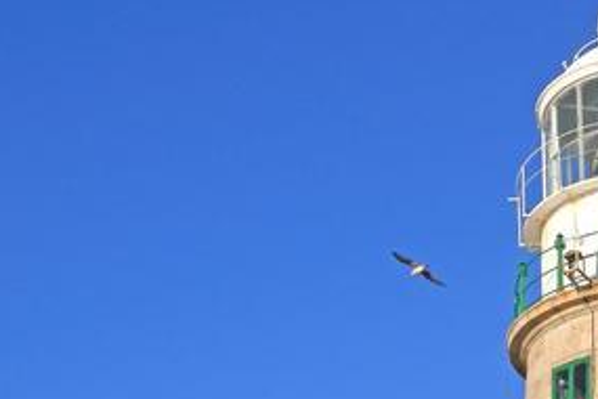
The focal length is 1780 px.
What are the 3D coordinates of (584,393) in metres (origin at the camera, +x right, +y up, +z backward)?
(4.27, -2.91, -26.47)

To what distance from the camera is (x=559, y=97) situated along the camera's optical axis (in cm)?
3045

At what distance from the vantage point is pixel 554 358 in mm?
27317

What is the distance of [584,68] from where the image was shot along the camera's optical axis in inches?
1188

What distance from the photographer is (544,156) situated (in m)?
30.3

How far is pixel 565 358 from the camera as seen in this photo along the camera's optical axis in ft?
88.9

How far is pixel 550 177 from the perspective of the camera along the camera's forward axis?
98.0 feet

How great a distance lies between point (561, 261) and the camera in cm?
2797

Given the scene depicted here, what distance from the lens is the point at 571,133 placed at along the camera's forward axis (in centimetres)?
2998

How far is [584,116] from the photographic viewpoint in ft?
98.7
